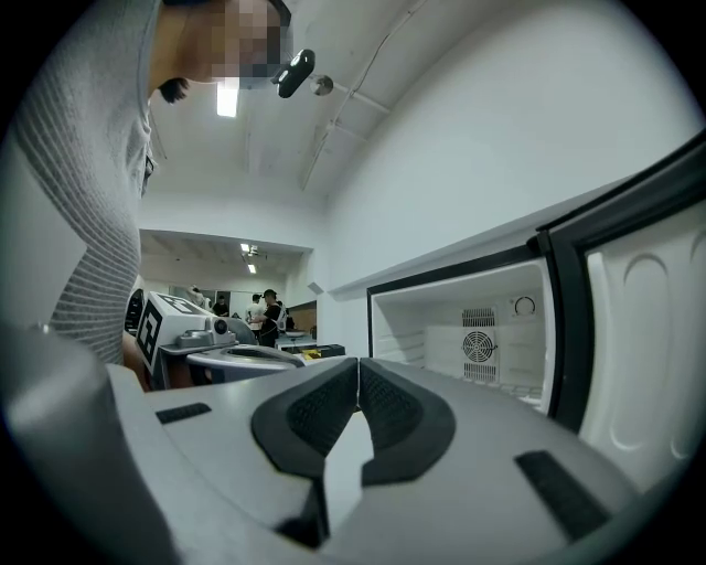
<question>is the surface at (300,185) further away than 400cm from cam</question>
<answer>No.</answer>
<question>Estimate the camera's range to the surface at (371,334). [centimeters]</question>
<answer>43.2cm.</answer>
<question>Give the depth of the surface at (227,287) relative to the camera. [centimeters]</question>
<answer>432.2cm.</answer>
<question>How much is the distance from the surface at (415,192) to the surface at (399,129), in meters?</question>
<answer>0.817m.</answer>
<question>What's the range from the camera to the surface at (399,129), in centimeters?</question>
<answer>124.4cm.</answer>
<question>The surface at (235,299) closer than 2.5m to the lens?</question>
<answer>No.</answer>
